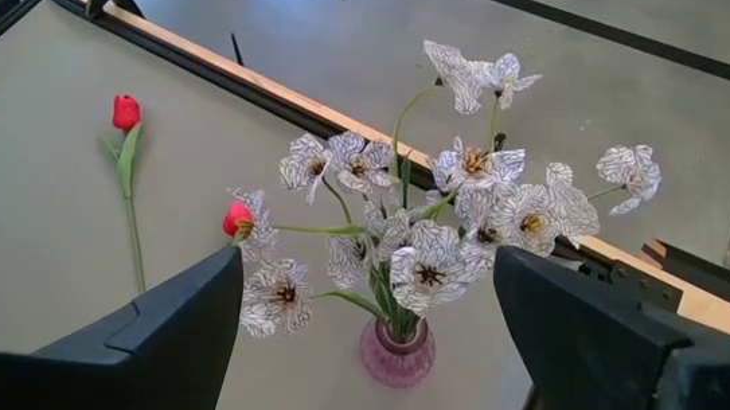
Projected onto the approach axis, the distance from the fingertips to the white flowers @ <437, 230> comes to 0.054 m.
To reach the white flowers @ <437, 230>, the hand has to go right.
